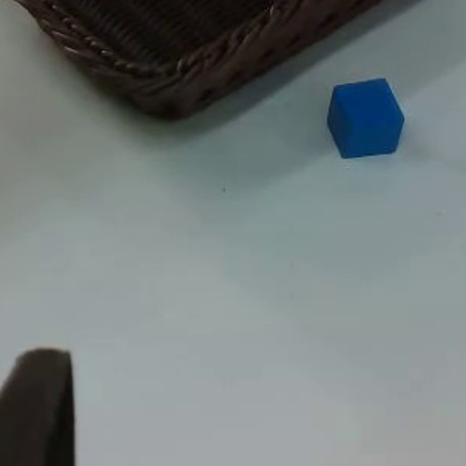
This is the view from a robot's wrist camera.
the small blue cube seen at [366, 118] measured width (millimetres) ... 41
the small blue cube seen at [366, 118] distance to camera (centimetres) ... 49.5
